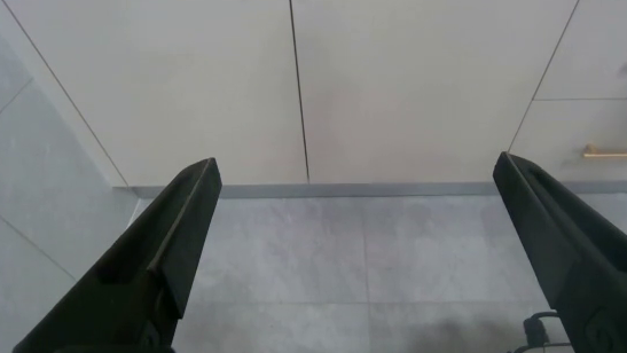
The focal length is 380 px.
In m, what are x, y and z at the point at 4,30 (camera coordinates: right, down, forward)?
(-0.458, -0.217, 0.567)

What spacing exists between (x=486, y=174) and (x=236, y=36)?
0.58m

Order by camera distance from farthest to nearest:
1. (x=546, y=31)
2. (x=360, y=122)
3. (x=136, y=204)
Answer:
1. (x=136, y=204)
2. (x=360, y=122)
3. (x=546, y=31)

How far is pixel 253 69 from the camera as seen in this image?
0.60m

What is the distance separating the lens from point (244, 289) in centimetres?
79.9

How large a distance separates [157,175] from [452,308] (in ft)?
2.23

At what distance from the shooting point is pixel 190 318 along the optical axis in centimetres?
76.6

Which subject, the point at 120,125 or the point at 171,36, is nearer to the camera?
the point at 171,36

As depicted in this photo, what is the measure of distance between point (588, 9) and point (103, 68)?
0.74m

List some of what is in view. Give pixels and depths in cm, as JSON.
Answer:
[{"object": "grey floor tiles", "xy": [355, 283], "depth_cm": 78.4}]

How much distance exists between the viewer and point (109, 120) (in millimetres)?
700

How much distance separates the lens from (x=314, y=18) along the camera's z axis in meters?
0.53

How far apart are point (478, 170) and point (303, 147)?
14.86 inches

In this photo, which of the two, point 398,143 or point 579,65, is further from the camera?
point 398,143

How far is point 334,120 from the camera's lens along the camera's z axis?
2.222 ft

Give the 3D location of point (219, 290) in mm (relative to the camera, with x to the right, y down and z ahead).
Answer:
(-202, 246, 802)

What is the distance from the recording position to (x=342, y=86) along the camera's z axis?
0.62 meters

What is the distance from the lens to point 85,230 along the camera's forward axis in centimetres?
76.9
